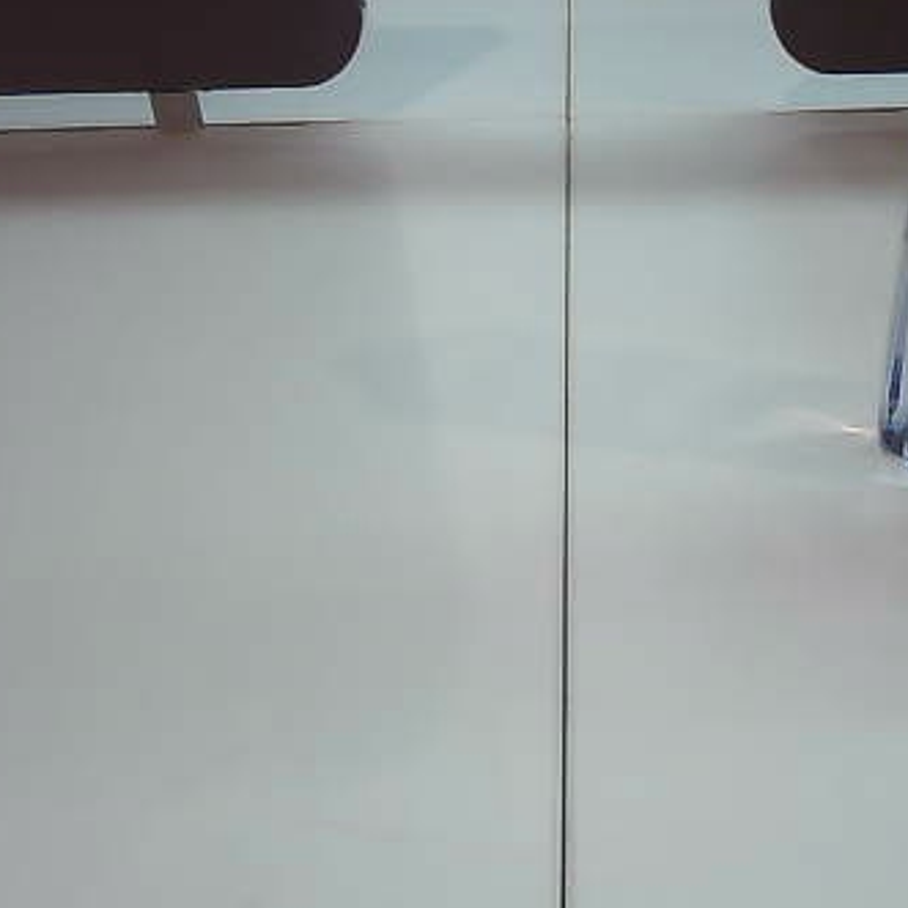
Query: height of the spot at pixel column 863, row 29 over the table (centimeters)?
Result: 5.1
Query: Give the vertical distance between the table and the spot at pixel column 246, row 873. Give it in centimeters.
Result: 0.0
